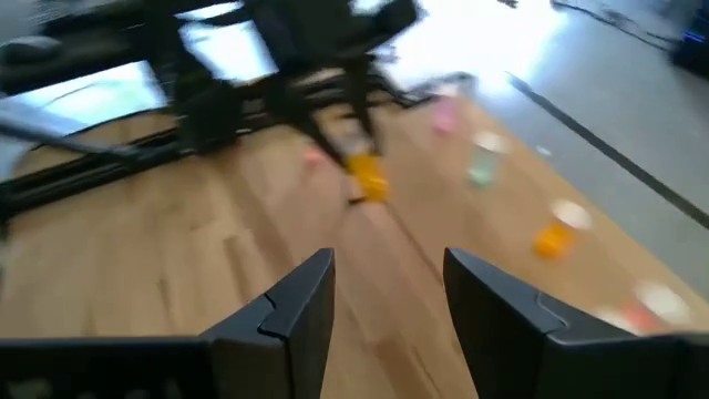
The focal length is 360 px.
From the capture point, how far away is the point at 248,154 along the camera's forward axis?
678mm

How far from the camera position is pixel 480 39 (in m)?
2.48

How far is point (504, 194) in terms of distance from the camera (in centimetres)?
40.9

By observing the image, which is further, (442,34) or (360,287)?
(442,34)

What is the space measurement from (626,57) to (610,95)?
0.47 metres

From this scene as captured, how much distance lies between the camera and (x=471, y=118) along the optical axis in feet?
1.61

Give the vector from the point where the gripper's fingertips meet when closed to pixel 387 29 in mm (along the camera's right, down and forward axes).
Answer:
(10, -158, 184)

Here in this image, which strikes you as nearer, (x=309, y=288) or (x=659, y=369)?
(x=659, y=369)

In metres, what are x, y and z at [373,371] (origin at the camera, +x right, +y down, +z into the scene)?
(0.015, 0.208, 0.434)

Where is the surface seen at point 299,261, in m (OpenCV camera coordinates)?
(-0.092, 0.091, 0.533)

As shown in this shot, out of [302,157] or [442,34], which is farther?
[442,34]

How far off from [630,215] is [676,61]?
137.8 cm

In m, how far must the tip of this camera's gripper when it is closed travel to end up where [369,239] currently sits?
0.44

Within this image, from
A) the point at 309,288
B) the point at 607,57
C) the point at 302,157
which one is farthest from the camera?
the point at 607,57

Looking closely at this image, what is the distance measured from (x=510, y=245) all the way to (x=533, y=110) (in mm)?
1902

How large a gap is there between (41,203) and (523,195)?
2.517 feet

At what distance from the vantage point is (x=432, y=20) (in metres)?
2.66

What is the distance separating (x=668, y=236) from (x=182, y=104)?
5.959ft

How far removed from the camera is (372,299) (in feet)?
1.61

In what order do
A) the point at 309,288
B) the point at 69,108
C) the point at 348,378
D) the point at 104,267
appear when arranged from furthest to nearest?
the point at 69,108, the point at 104,267, the point at 348,378, the point at 309,288

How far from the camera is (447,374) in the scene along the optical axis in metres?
0.43

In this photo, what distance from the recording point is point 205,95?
0.61 meters

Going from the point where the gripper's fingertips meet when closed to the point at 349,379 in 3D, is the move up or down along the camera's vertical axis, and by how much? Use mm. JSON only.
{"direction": "down", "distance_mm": 197}

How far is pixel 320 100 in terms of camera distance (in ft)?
2.05

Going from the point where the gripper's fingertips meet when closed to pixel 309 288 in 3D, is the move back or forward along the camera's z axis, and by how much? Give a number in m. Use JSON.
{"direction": "back", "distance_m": 0.033}

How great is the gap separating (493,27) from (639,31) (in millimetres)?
971

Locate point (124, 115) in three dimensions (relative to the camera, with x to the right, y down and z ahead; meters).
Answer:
(-0.507, -0.179, 0.761)
